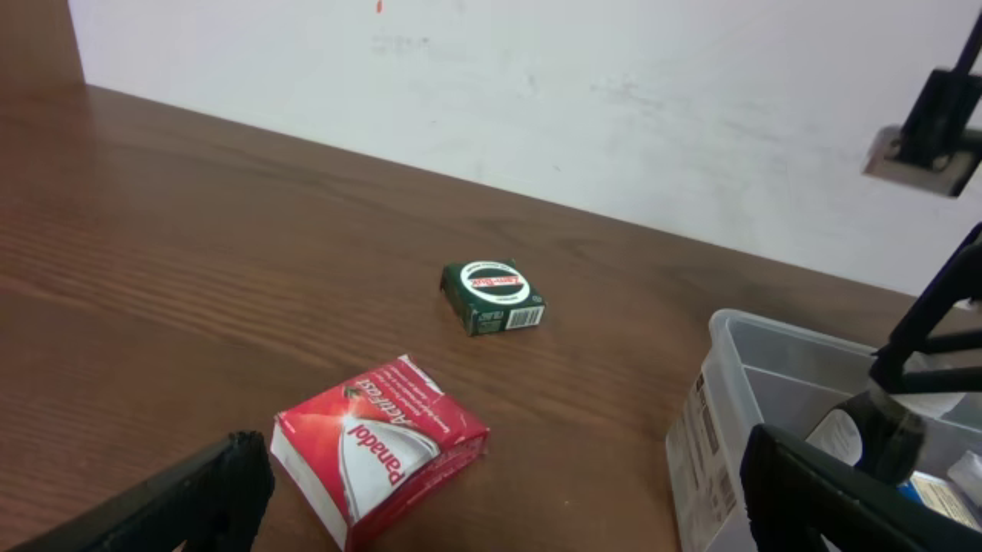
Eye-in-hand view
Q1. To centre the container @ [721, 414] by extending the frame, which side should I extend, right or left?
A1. Right.

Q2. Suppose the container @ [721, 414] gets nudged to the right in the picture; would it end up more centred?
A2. No.

